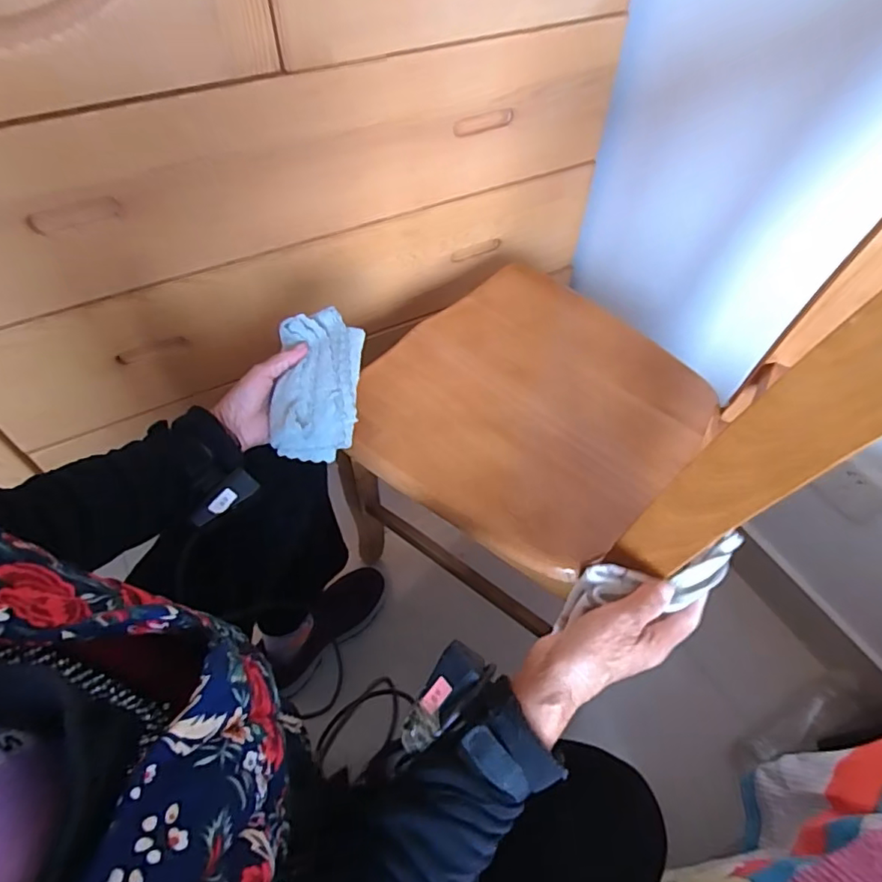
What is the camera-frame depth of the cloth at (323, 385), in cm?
56.2
